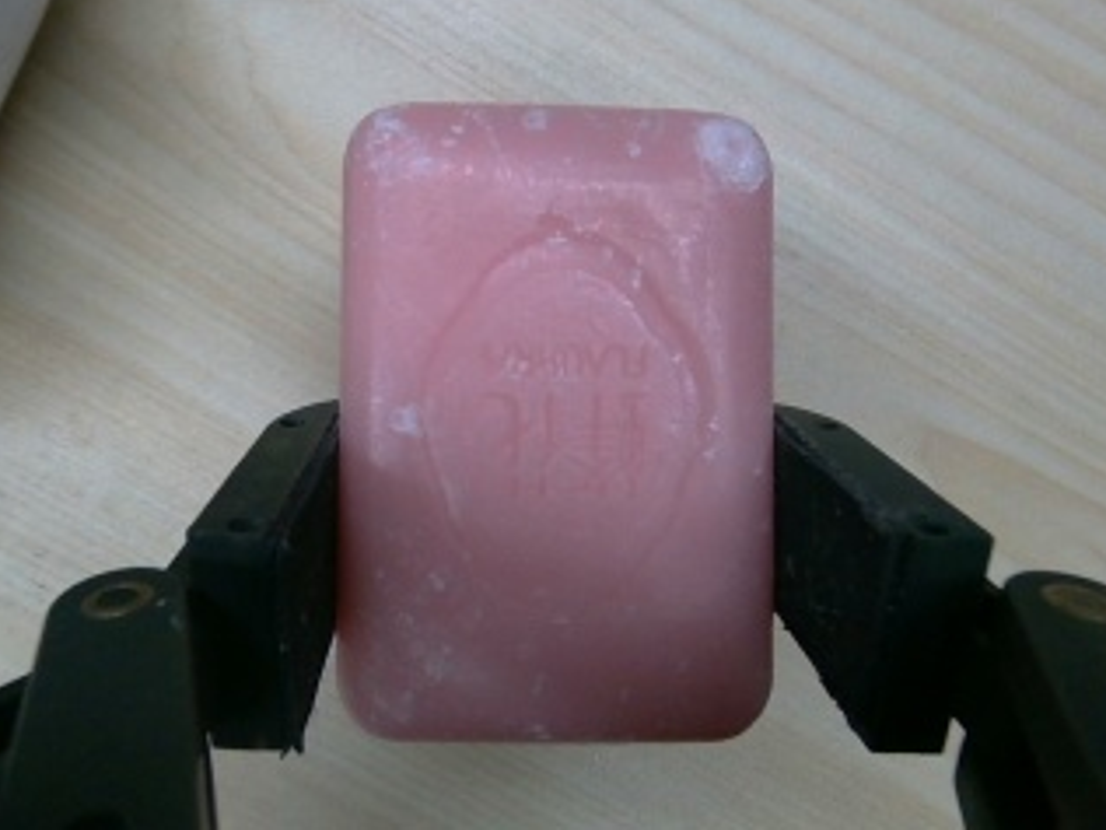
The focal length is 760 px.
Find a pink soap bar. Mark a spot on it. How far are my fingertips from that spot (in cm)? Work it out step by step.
Where the fingertips would meet: at (545, 453), depth ≈ 11.2 cm
Pink soap bar: at (554, 597), depth ≈ 8.3 cm
Ahead = object depth - fingertip depth = 8.3 - 11.2 = -2.9 cm
Right of the fingertips ≈ -0.1 cm
Down from the fingertips ≈ 1.4 cm
Total distance = sqrt(ahead^2 + right^2 + down^2) = sqrt((-2.9)^2 + (-0.1)^2 + 1.4^2) = 3.2 cm
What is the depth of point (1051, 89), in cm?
15.2
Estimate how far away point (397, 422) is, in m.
0.083
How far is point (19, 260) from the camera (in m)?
0.148
